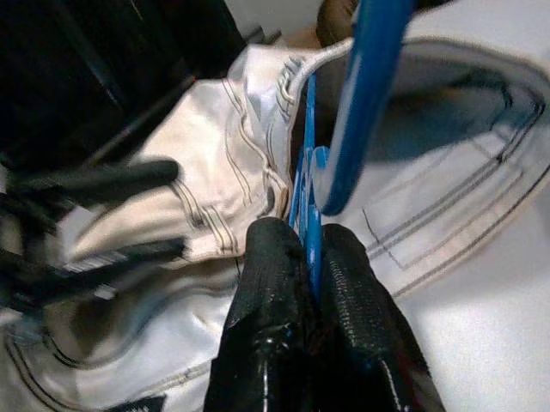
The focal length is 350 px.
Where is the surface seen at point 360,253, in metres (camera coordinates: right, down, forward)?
(0.019, 0.011, 0.075)

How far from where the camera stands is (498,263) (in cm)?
17.8

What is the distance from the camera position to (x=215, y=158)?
13.45 inches

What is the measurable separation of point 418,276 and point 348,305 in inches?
5.85

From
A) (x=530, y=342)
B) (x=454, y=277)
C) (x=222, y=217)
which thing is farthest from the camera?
(x=222, y=217)

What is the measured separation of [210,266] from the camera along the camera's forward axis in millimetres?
246

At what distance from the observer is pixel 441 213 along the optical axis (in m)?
0.220

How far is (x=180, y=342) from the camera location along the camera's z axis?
22.4 cm

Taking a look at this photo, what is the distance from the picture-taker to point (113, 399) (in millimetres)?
224

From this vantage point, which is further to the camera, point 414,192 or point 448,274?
point 414,192

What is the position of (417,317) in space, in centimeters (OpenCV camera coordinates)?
(7.2, 5.7, 17.6)

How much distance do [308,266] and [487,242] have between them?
161 millimetres

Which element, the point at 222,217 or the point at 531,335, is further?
the point at 222,217

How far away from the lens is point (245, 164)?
1.064 ft

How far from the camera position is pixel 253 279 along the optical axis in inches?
2.58

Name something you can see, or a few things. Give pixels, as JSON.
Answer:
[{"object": "blue wire hanger", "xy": [361, 93]}]

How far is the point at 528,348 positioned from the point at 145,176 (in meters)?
0.226

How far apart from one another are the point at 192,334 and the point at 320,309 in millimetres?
180
